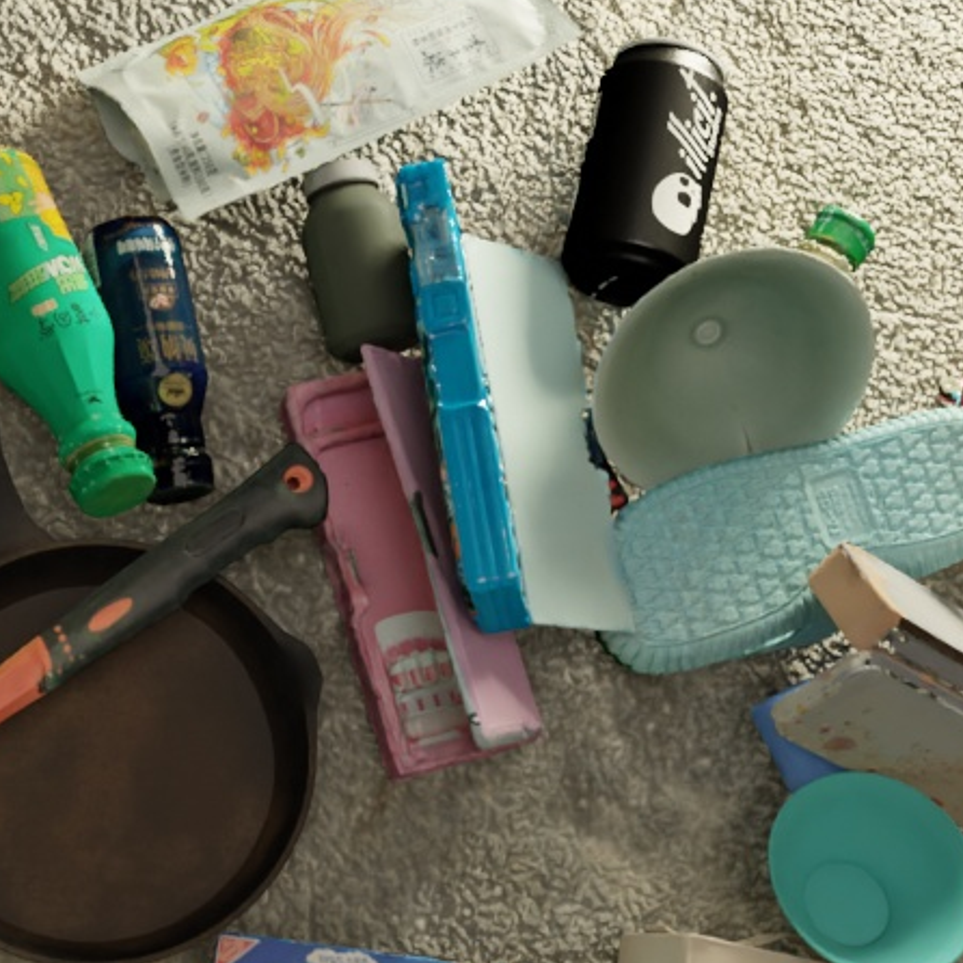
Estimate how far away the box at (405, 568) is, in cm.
109.2
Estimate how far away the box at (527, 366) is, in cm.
109.5
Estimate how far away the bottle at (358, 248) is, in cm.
114.0
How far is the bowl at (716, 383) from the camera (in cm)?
115.8
